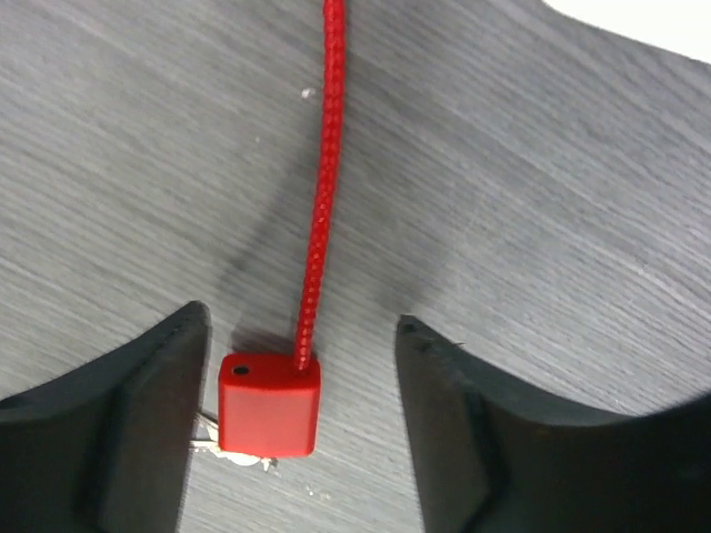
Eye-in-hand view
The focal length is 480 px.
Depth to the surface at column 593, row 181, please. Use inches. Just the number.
5.5

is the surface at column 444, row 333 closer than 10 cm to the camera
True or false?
False

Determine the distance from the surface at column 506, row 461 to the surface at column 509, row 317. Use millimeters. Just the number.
93

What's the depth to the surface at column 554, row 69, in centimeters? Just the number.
12.6

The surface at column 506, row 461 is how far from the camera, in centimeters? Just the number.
7.1

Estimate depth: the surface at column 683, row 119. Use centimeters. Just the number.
13.2

